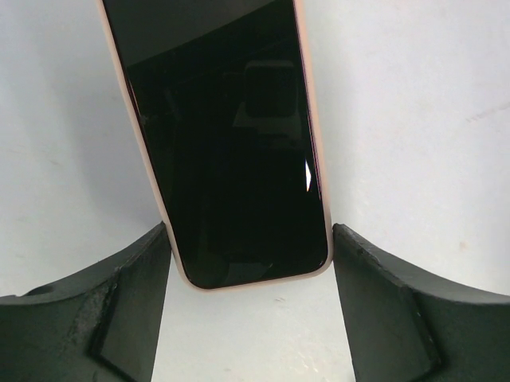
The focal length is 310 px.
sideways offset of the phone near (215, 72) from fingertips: 13 mm to the left.
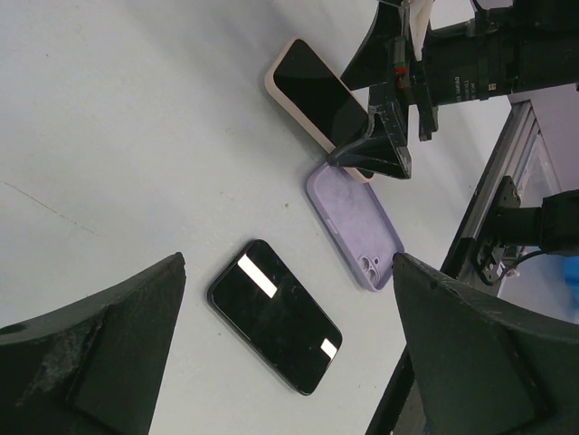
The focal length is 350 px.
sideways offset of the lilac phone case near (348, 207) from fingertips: 62 mm to the right.
